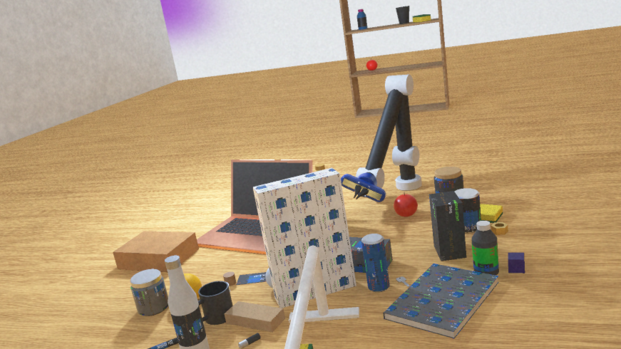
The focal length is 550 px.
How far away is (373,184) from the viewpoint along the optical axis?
173.9 cm

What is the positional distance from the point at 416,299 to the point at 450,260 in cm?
22.6

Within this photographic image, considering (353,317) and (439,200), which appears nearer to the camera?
(353,317)

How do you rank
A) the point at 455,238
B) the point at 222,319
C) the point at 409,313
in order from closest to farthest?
1. the point at 409,313
2. the point at 222,319
3. the point at 455,238

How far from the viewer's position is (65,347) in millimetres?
1310

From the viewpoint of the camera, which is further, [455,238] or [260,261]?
[260,261]

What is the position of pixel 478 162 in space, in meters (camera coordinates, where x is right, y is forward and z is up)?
(0.639, 2.108, 0.045)

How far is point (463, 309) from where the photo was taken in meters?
1.179

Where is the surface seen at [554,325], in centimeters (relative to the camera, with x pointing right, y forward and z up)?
(48.7, 110.9, -30.1)

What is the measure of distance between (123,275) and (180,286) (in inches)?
22.90

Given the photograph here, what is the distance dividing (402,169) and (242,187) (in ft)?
1.844

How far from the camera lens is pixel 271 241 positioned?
1.276 meters

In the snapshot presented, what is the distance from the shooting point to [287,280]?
1.314m

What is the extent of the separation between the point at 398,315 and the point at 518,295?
273 millimetres

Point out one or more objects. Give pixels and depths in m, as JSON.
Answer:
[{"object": "box", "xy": [254, 316], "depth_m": 1.259}, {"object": "book", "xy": [442, 300], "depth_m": 1.225}, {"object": "battery", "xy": [249, 340], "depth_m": 1.200}]

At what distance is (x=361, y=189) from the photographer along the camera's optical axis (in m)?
1.717

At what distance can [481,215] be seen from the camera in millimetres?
1603

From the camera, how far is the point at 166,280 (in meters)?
1.564
